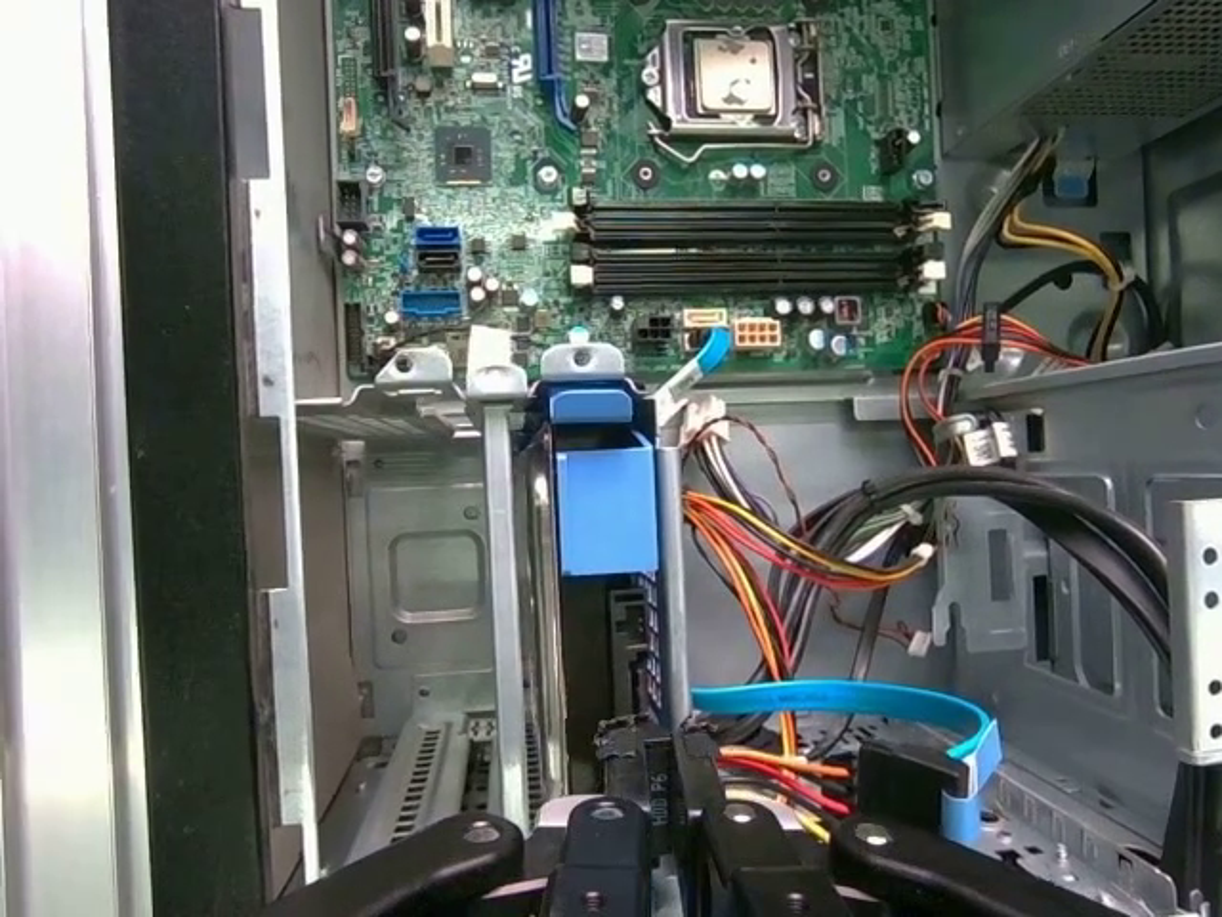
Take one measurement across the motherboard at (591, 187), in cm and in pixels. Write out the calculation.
True size ≈ 24.6 cm
Edge pixels: (336, 190), (934, 184)
Size in the image = √((934 - 336)² + (190 - 184)²) = 598 px
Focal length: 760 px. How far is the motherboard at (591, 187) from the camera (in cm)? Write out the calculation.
Depth = focal length × true size / size in the image = 760 × 24.6 / 598 = 31.3 cm
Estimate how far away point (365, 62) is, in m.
0.292
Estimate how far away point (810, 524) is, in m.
0.282
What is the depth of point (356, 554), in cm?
30.4
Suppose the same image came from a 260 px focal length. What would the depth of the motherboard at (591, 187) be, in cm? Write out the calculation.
Depth = focal length × true size / size in the image = 260 × 24.6 / 598 = 10.7 cm
